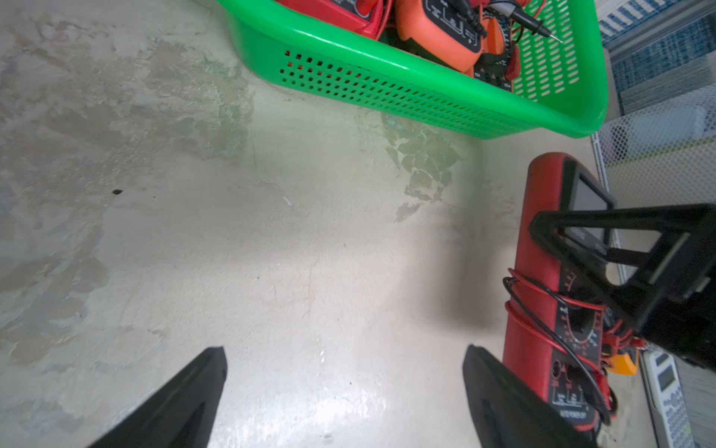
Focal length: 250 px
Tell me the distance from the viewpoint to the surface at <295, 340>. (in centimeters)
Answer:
18.9
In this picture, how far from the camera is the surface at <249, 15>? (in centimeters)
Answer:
11.6
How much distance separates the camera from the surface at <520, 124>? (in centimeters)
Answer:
24.0
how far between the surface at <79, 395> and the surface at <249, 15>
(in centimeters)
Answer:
21.1
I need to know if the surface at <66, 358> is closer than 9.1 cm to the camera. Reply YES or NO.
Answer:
NO
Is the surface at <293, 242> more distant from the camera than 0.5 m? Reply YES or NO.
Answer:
NO
